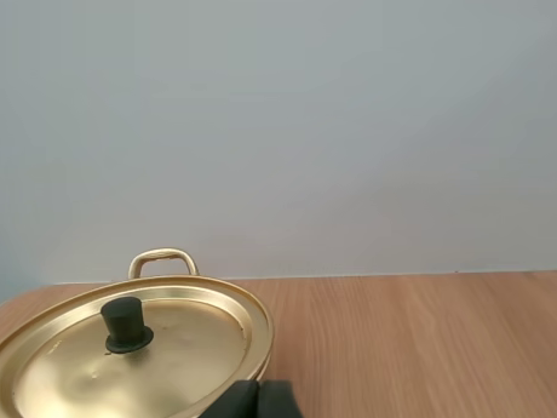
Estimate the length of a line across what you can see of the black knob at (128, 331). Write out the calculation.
Actual size ≈ 3.1 cm
Edges: (123, 296), (131, 351)
Size in pixels = √((131 - 123)² + (351 - 296)²) = 56 px
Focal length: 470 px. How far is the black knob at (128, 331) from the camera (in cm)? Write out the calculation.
Depth = focal length × actual size / size in pixels = 470 × 3.1 / 56 = 26.0 cm
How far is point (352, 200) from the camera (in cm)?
46.3
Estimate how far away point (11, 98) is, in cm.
42.1
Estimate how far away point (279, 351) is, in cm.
38.8
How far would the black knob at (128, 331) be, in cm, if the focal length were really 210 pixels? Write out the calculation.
Depth = focal length × actual size / size in pixels = 210 × 3.1 / 56 = 11.6 cm
